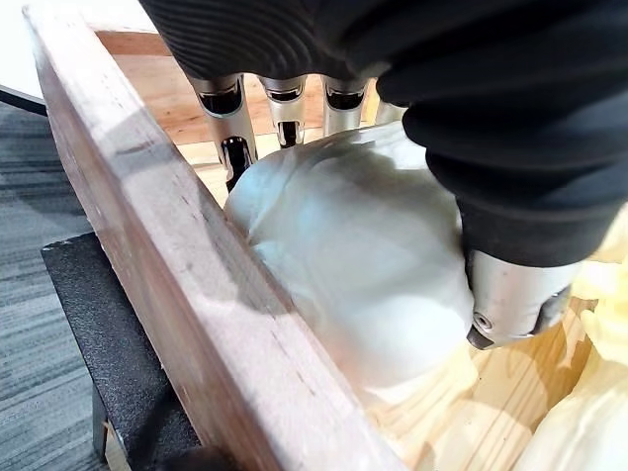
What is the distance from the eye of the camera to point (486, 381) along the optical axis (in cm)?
18.9

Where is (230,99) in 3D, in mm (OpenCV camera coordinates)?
(-30, -49, 111)

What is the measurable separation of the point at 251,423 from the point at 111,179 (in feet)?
0.255

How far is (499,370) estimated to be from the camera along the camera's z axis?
0.643 feet

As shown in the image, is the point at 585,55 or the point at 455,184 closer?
the point at 585,55

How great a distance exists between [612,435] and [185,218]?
25.3 centimetres

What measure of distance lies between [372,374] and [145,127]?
0.337 ft

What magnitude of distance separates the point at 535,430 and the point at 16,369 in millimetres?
778

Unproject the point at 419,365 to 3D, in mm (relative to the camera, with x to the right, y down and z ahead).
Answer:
(28, 34, 76)

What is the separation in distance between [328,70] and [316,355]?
0.251 ft

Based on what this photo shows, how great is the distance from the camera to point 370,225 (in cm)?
7.8

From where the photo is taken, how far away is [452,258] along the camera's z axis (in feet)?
0.249

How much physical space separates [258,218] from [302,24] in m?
0.048

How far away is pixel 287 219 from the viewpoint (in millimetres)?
84

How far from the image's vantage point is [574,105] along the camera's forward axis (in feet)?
0.139

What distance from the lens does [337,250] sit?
3.08 inches

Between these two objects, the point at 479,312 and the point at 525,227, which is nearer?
the point at 525,227

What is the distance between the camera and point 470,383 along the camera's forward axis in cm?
18.4

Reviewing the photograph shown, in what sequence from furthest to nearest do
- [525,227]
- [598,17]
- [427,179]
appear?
1. [427,179]
2. [525,227]
3. [598,17]

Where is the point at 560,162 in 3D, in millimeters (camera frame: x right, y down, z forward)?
(39, -11, 47)

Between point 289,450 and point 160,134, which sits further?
point 160,134

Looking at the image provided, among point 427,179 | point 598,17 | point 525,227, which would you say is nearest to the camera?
point 598,17

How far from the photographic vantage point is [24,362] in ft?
1.820
